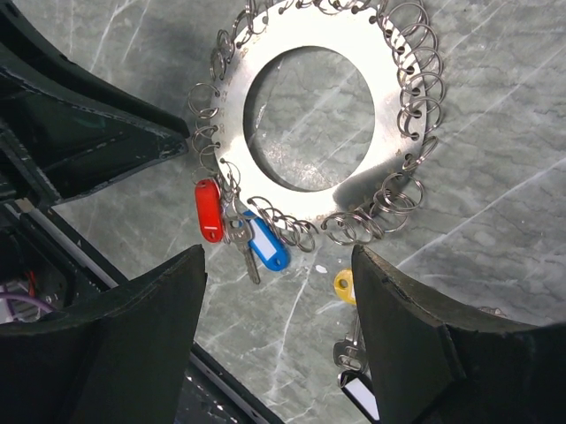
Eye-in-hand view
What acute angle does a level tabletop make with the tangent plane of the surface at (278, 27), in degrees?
7
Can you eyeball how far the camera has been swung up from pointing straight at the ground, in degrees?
32
